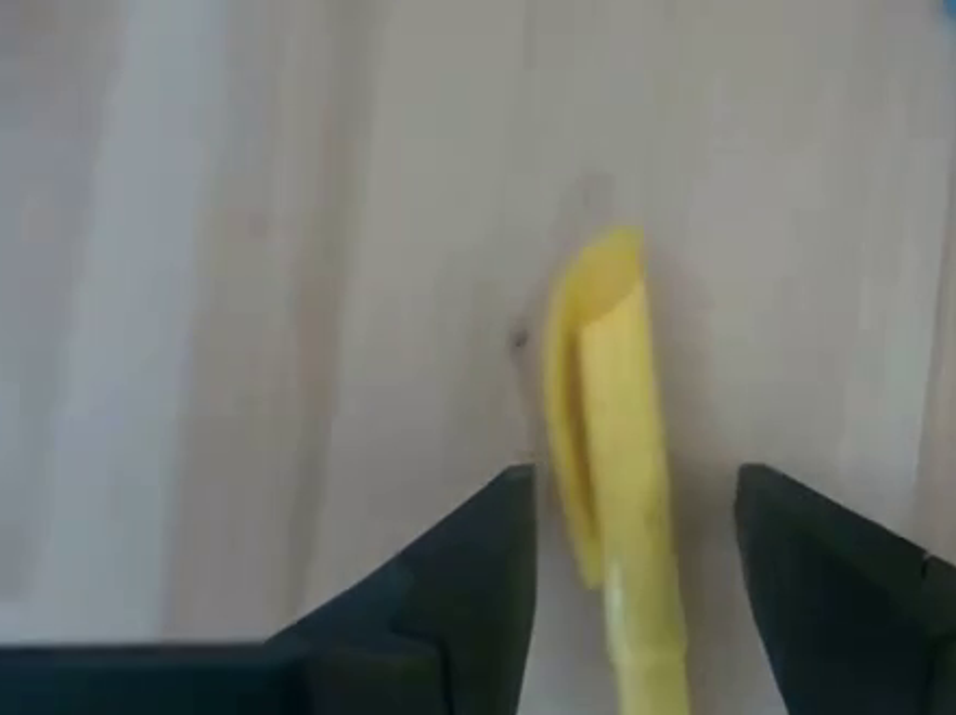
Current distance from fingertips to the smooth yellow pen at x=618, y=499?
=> Around 0.8 centimeters.
